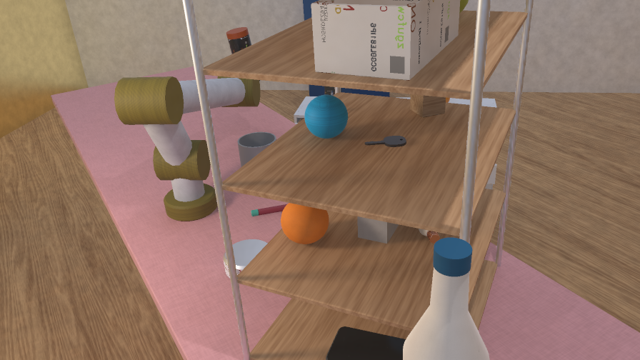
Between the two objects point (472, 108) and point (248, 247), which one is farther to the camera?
point (248, 247)

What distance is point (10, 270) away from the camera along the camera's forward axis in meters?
2.38

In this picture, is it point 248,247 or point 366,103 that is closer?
point 366,103

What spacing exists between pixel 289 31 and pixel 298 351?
42.8cm

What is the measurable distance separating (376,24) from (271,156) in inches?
9.96

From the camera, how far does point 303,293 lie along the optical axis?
63.6cm

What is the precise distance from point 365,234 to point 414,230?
0.235 feet

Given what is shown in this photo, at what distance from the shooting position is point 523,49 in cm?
71.3

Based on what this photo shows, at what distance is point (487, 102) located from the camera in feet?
7.92

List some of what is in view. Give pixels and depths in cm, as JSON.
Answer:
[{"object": "box", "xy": [381, 36], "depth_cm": 46.5}, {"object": "key", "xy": [390, 141], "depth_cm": 67.6}, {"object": "ball", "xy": [326, 116], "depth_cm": 66.8}]

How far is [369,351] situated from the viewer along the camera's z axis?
0.72 metres

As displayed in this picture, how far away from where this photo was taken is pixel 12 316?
6.907 feet

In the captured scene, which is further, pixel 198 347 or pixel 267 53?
pixel 198 347

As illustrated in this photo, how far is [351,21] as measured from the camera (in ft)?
1.55

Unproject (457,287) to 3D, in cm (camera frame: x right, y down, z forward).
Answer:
(11.0, 8.6, 42.8)

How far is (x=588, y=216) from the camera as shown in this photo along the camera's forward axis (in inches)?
97.99

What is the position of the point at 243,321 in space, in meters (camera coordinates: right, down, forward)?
(-0.099, 0.184, 0.699)

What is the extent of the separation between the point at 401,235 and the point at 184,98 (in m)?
0.48
